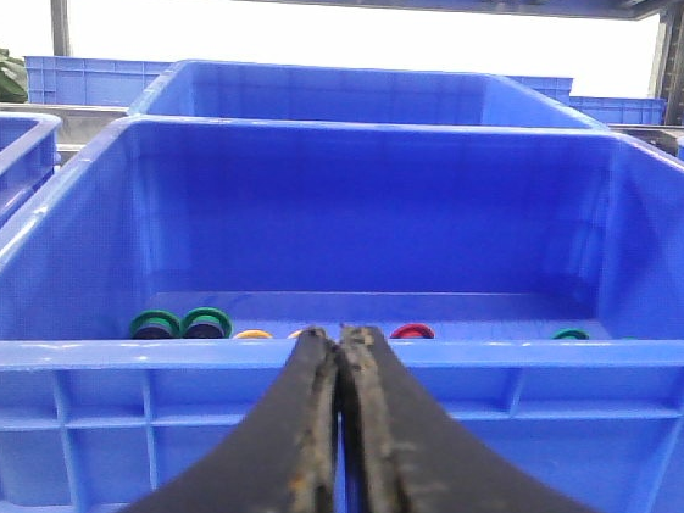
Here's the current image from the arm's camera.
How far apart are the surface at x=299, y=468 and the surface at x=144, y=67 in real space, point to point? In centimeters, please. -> That's roughly 140.3 centimeters.
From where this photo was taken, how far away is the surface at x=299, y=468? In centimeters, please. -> 6.8 centimeters or so.
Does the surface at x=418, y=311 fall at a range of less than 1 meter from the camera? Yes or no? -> Yes.
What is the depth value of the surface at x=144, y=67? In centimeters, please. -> It's roughly 132.5 centimeters from the lens.
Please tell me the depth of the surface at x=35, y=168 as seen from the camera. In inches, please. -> I'd say 16.5 inches.
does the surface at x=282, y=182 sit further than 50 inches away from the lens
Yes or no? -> No.
